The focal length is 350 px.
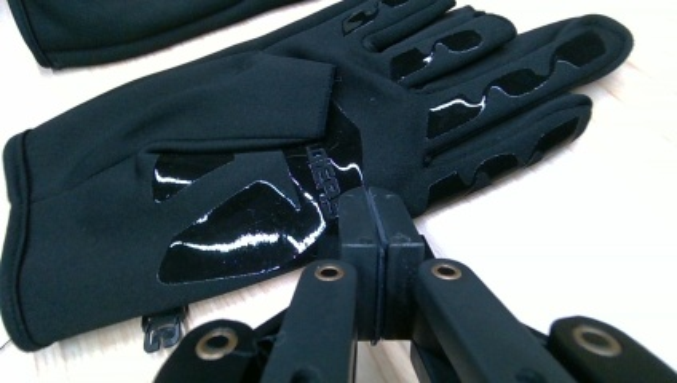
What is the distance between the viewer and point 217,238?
10.6cm

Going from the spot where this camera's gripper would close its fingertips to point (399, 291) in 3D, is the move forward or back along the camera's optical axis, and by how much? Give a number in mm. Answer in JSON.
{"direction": "back", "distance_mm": 51}

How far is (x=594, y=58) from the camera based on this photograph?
0.119 m

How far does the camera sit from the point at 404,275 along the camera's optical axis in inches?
2.38

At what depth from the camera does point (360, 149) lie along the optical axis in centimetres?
11.5

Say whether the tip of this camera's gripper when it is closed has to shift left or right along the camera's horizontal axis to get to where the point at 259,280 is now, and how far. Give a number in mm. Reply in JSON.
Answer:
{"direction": "left", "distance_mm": 32}

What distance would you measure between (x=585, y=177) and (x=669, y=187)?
0.024 meters

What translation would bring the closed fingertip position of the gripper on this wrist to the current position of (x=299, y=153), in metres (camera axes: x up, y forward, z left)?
(0.021, 0.006, 0.022)

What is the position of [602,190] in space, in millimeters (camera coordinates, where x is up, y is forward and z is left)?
(1, 109, -84)

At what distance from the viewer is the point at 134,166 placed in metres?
0.124

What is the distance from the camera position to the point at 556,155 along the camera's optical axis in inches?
4.55

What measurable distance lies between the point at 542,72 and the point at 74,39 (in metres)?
0.210

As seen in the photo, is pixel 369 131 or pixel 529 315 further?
pixel 369 131

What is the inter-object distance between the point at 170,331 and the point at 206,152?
0.198ft

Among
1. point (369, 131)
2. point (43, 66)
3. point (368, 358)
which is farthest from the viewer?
point (43, 66)

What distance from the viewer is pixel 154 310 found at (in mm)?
107

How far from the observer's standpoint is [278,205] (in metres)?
0.107

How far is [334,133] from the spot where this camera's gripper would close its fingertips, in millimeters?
32

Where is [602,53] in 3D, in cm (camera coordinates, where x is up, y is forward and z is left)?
(4.8, 11.9, -9.2)

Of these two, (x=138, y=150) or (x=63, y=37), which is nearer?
(x=138, y=150)

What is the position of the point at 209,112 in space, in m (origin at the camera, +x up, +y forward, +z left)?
(0.030, 0.128, 0.047)

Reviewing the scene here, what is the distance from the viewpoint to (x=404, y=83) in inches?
4.75

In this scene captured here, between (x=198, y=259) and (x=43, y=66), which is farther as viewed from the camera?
(x=43, y=66)

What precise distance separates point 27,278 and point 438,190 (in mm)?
140

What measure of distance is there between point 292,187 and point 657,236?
4.34 inches

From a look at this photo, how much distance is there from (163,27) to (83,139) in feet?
0.222

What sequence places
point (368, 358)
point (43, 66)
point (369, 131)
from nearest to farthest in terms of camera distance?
point (368, 358), point (369, 131), point (43, 66)
